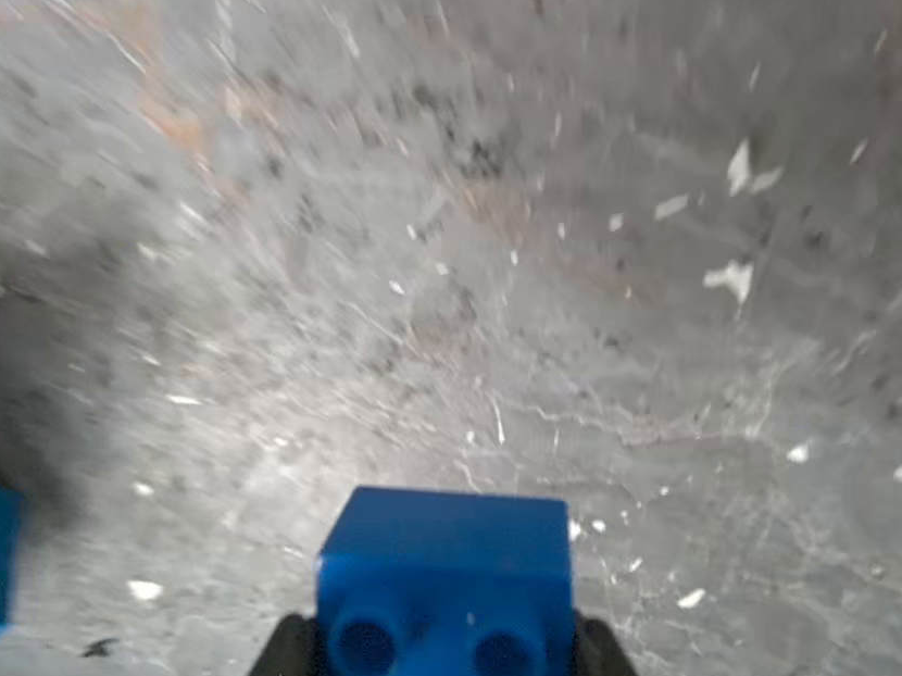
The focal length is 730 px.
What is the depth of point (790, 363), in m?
0.18
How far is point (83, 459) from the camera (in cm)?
18.7
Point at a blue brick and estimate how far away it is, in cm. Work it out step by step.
Location: (446, 573)
Opposite edges: (324, 657), (569, 668)
Size in pixels = sqrt((569 - 324)^2 + (668 - 657)^2) = 245 px
True size ≈ 2.8 cm
Depth = focal length * true size / size in pixels = 730 * 2.8 / 245 = 8.3 cm
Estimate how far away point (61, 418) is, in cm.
18.5
